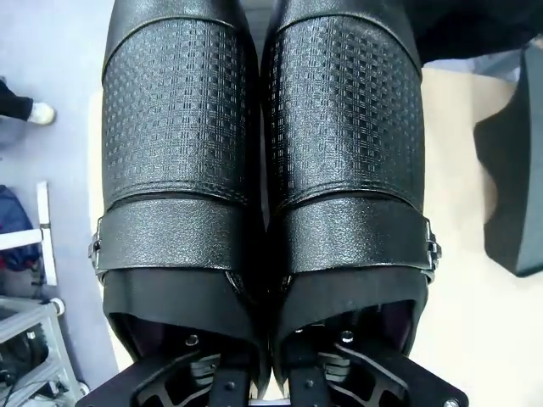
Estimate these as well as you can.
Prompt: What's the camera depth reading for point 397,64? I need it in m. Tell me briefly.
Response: 0.118 m or so.

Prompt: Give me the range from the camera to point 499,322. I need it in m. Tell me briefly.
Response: It's 0.322 m away.

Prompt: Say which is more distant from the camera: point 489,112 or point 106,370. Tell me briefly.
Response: Point 106,370 is further away.

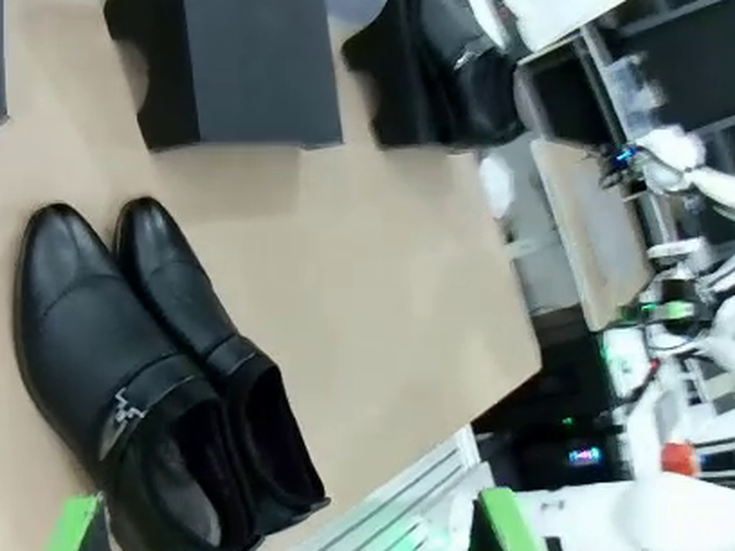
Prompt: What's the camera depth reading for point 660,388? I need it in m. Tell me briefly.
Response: 2.497 m or so.

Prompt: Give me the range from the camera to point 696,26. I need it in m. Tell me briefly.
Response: It's 4.041 m away.

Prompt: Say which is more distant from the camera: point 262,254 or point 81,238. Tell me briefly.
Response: Point 262,254 is further away.

